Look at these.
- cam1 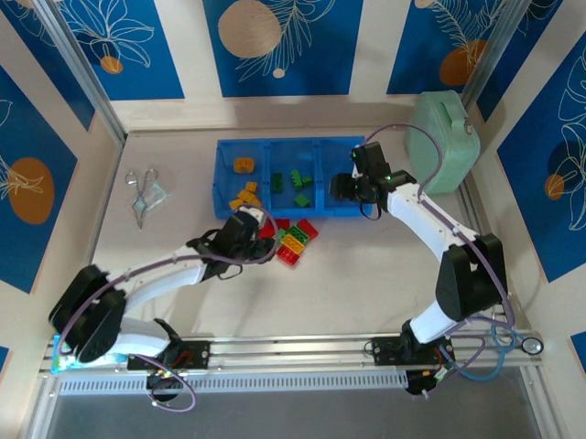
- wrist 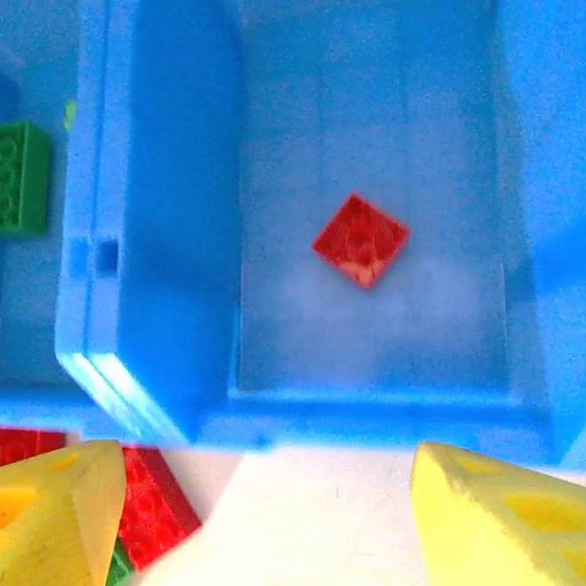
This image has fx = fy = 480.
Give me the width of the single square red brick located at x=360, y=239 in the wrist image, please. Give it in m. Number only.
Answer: 0.033
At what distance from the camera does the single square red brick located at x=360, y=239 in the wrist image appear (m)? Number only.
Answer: 0.214
